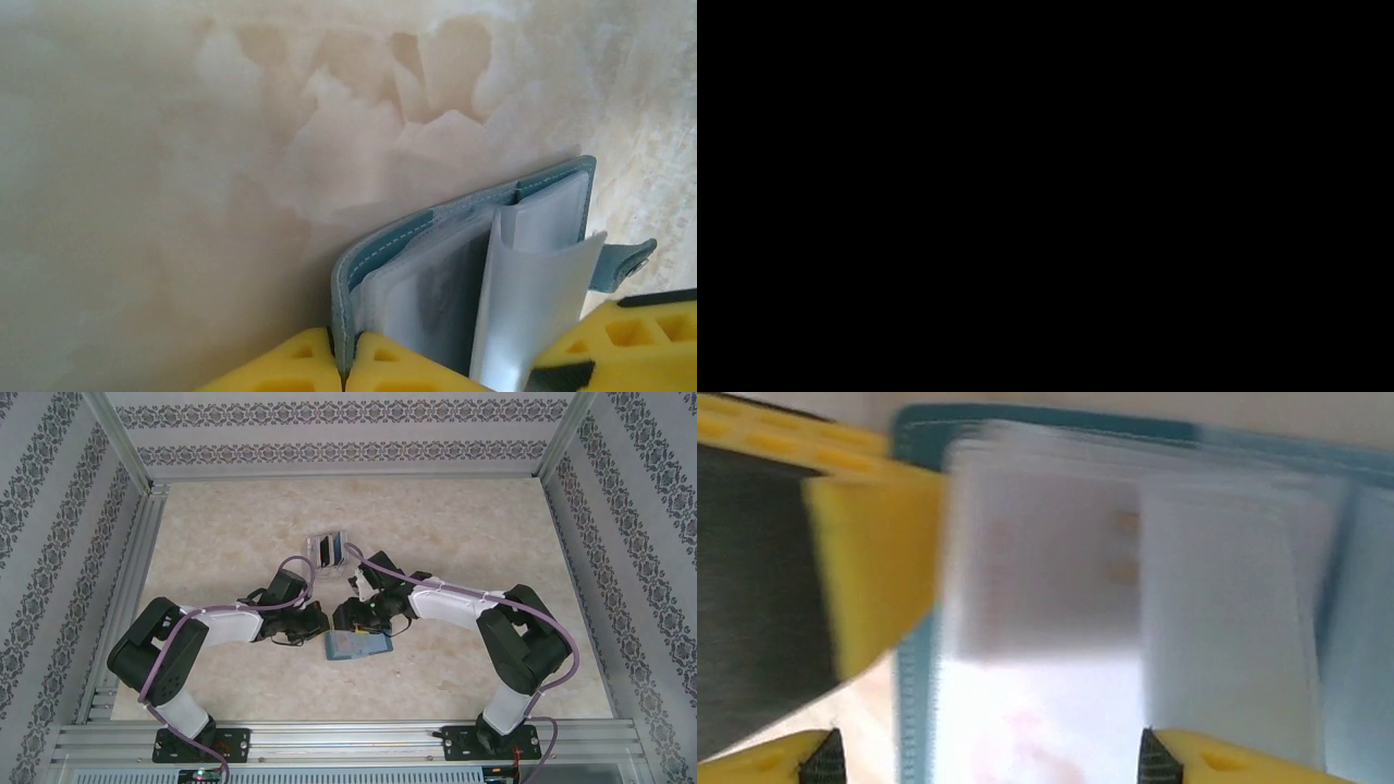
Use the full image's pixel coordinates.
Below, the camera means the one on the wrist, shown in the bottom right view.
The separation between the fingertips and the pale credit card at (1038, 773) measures 2.4 centimetres.
